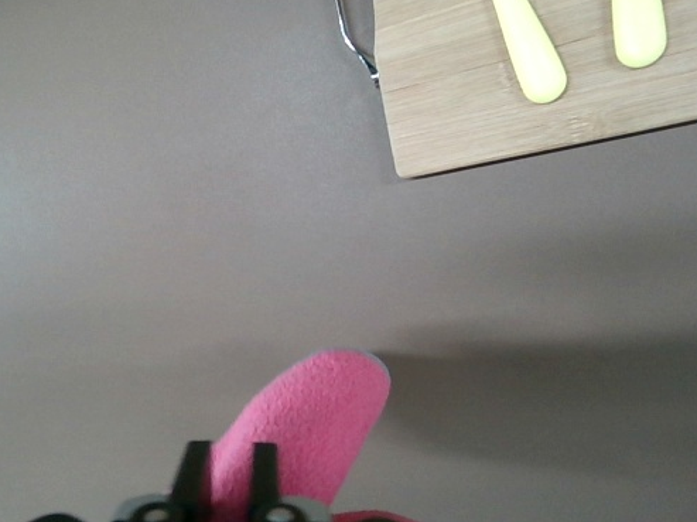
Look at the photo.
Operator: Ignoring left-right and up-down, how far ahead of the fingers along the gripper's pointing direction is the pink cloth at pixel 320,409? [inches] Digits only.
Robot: 0.7
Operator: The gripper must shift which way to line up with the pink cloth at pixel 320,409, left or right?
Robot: right
